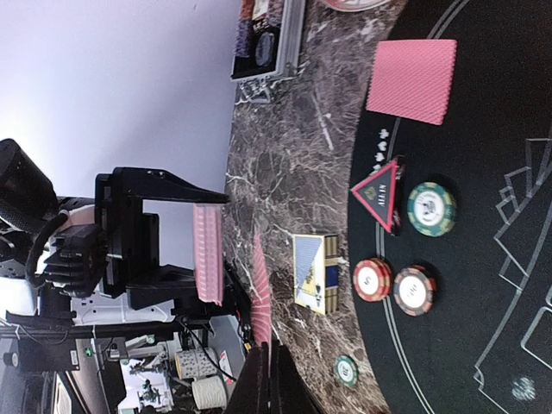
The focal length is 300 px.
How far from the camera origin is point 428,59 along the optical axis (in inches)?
7.75

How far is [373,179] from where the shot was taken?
254 mm

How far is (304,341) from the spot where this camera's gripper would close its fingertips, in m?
0.326

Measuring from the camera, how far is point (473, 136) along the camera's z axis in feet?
0.559

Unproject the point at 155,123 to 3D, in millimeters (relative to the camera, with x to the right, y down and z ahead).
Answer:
(-253, -189, 617)

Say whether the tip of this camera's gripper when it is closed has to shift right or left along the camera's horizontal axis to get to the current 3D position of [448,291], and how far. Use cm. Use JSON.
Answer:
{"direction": "right", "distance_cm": 13.8}

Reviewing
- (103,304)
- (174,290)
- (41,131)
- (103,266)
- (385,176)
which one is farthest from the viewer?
(41,131)

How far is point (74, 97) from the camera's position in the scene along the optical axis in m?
0.515

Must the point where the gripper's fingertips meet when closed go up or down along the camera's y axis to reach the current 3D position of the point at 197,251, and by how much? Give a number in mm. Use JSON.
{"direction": "up", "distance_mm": 23}

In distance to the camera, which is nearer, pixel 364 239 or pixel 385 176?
pixel 385 176

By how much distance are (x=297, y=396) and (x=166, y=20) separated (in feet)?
2.292

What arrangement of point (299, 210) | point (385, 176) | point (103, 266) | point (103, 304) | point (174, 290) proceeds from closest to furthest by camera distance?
point (103, 266), point (174, 290), point (385, 176), point (299, 210), point (103, 304)

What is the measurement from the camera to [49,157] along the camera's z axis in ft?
1.761

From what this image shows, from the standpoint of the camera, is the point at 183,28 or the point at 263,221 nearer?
the point at 263,221

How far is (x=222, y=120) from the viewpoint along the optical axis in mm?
674

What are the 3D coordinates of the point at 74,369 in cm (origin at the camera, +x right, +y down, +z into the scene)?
(-68.3, 57.2, 78.1)

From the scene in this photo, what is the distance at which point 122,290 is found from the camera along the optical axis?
220 mm

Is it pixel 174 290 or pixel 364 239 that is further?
pixel 364 239

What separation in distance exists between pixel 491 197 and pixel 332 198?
0.185 meters

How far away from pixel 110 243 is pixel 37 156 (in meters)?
0.535

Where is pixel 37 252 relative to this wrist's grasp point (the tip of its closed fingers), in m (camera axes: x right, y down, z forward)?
(-0.126, -0.028, 0.032)

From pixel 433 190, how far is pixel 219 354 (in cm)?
77.6

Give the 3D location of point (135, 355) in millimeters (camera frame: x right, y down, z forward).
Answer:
(-660, 740, 1250)

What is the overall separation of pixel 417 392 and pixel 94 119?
719mm

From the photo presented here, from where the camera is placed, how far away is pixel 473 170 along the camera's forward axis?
173mm

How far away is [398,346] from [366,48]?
0.960ft

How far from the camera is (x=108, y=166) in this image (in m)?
0.606
